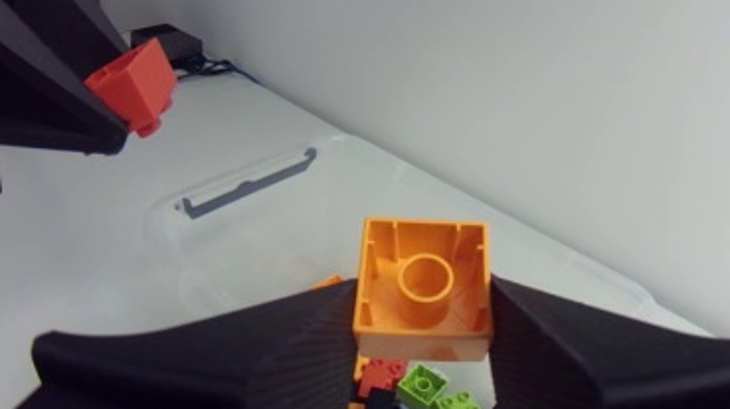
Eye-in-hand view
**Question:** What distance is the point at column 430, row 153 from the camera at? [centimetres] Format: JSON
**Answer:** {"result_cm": 67.0}

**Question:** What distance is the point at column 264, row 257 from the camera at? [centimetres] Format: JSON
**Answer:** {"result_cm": 36.6}

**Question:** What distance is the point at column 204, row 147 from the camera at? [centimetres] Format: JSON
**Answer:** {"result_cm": 68.1}

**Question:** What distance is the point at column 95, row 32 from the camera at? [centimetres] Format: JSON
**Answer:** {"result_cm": 13.4}

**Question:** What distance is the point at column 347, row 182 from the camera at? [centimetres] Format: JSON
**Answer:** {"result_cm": 37.8}

